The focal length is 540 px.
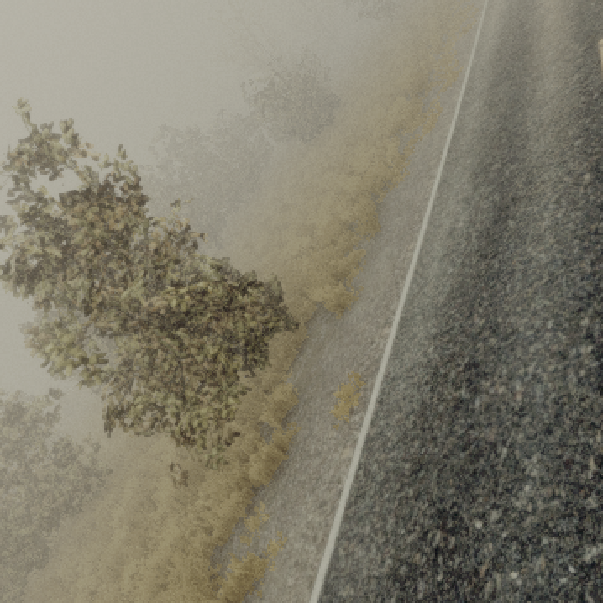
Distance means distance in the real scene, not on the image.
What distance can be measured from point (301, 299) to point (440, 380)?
666cm

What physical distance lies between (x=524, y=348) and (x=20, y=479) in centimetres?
1315

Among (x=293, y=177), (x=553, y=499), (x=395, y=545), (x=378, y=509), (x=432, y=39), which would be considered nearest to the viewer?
(x=553, y=499)

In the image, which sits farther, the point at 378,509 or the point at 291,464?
the point at 291,464

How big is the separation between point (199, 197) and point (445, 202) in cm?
2319

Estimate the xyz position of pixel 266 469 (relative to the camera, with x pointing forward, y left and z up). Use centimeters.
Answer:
(863, 50, -243)

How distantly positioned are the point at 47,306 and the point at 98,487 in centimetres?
987

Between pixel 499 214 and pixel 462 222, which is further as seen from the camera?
pixel 462 222

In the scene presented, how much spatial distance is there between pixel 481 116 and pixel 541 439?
7631 mm

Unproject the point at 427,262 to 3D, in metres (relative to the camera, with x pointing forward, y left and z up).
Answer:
(8.28, -1.97, 0.64)

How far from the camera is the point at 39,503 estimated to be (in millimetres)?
14899

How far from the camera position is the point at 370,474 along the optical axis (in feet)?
20.6

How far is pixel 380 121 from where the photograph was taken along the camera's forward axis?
16.2 m

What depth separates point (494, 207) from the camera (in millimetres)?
7443

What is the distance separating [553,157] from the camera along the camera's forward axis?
689 cm

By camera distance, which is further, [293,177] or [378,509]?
[293,177]

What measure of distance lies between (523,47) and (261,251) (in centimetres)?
1209

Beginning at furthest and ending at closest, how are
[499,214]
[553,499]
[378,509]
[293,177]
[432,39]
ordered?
[293,177]
[432,39]
[499,214]
[378,509]
[553,499]

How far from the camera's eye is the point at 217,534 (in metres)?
8.53

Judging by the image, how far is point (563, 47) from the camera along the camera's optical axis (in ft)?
28.9

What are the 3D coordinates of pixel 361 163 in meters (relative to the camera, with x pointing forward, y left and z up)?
(15.12, -1.77, 4.06)

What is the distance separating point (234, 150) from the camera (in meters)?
33.1

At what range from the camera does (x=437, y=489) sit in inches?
205
